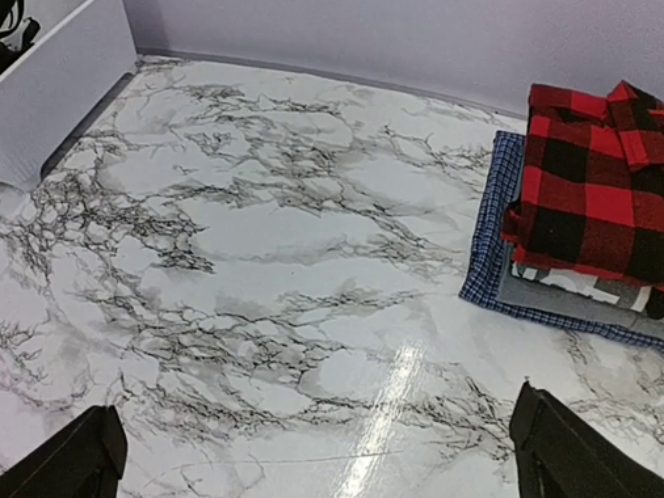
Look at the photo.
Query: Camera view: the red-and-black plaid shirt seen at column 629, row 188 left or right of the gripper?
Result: Right
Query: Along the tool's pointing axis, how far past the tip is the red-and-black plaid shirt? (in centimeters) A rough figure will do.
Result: Approx. 20 cm
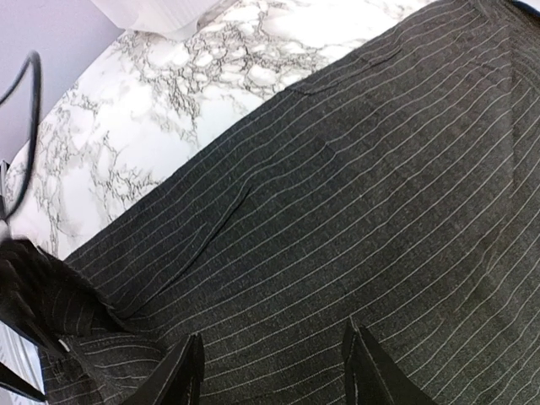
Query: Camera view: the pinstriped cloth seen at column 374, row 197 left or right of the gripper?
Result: Right
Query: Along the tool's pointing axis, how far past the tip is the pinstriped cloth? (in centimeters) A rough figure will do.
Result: Approx. 9 cm
